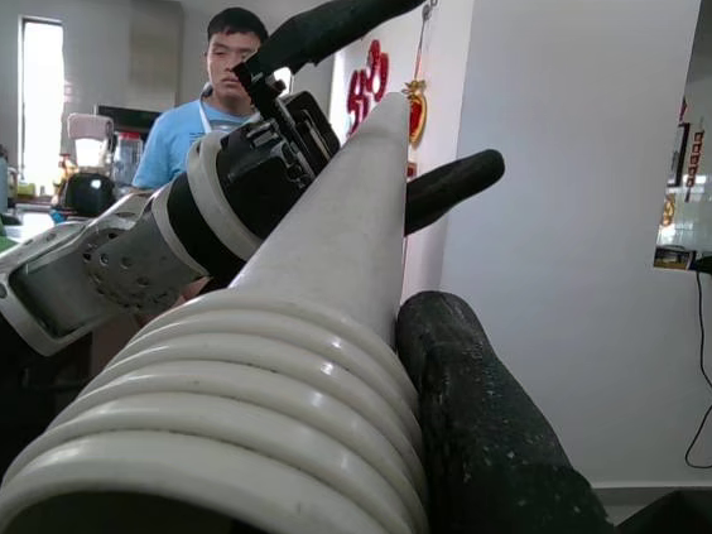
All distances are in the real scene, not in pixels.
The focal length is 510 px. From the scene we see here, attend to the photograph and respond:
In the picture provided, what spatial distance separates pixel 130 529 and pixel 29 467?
2.5 cm

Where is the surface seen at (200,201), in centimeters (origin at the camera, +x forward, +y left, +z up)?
(21.4, 6.5, 2.7)

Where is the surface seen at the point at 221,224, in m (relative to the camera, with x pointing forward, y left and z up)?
(0.216, 0.057, 0.018)

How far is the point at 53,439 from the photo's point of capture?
6.4 cm

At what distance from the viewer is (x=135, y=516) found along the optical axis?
0.258 ft

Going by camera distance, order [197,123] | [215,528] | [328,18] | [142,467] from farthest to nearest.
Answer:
[197,123] > [328,18] > [215,528] > [142,467]

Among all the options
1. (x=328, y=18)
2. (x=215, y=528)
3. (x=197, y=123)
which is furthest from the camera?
(x=197, y=123)

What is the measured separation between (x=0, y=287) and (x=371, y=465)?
0.836 ft

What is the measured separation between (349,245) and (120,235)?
172mm

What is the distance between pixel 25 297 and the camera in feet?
0.828

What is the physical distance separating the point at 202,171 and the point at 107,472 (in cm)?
17.1

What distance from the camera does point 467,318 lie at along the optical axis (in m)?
0.090

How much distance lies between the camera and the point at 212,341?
0.071 metres

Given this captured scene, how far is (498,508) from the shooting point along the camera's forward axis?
0.062 meters

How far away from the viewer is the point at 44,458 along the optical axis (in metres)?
0.061

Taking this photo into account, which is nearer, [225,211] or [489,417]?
[489,417]

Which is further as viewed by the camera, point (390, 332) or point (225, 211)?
point (225, 211)

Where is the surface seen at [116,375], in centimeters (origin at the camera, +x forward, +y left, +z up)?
(7.3, 3.4, -1.6)

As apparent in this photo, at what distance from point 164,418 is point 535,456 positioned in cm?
4.6

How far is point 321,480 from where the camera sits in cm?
6.1

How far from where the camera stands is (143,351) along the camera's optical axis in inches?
2.87

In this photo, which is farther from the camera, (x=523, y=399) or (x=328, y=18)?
(x=328, y=18)
